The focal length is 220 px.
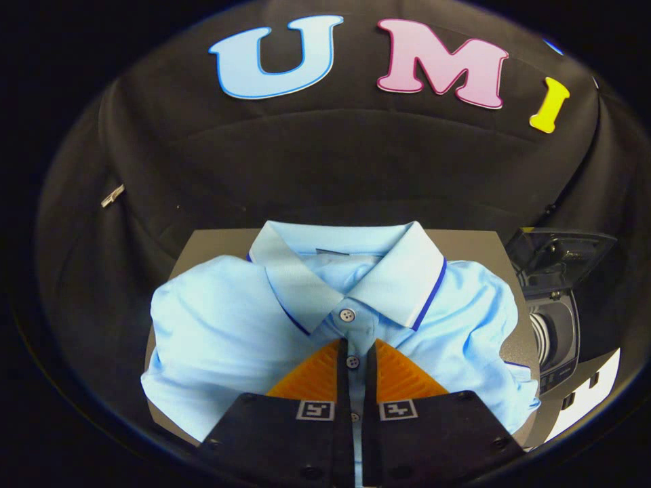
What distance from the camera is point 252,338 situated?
0.145m

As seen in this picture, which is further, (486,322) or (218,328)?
(218,328)

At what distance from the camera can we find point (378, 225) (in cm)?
80.0

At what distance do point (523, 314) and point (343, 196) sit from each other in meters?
0.622

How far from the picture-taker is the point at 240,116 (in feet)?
1.470

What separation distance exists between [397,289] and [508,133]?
0.720 metres

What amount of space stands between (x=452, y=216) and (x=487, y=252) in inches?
25.89

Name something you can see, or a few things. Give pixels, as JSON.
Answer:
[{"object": "board", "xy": [209, 238]}]

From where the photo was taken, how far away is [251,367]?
13.1 centimetres

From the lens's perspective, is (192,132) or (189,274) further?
(192,132)

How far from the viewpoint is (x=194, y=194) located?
2.123ft

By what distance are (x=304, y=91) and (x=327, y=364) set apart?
578 millimetres

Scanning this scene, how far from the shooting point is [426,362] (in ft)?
0.369

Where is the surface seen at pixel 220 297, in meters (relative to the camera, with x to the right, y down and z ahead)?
(-0.086, 0.047, 0.162)

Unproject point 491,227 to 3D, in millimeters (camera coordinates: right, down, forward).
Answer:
(734, -97, 794)

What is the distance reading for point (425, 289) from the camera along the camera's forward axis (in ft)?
0.470

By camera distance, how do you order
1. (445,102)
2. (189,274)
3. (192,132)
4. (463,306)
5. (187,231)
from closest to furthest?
(463,306) → (189,274) → (445,102) → (192,132) → (187,231)

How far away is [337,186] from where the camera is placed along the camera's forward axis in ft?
2.156
